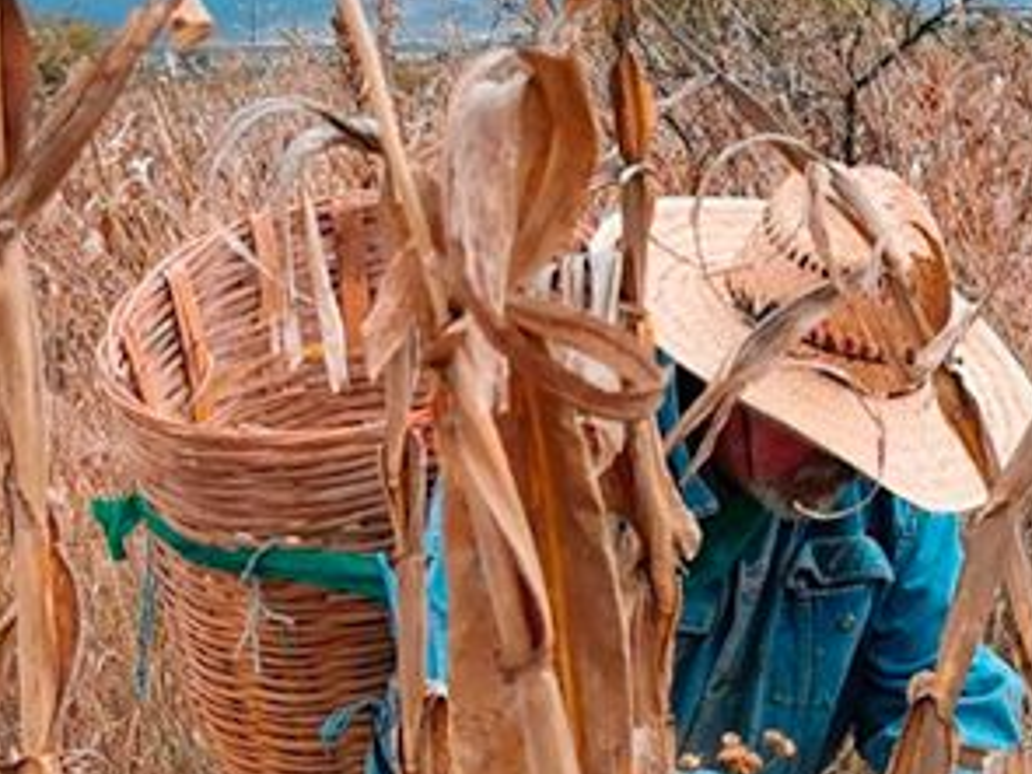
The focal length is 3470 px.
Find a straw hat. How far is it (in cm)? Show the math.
Location: (855, 334)
Opposite edges: (659, 204), (1012, 450)
Span in pixels = sqrt((1012 - 659)**2 + (450 - 204)**2) = 430 px
Real span ~ 38.4 cm
Distance = focal length * real span / span in pixels = 3470 * 38.4 / 430 = 309.9 cm
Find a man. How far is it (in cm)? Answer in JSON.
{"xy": [743, 653], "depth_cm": 352.6}
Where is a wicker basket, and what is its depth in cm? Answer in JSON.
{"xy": [260, 492], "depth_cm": 364.7}
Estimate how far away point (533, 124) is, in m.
2.02
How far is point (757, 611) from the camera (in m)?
3.50
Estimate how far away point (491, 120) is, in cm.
200.8
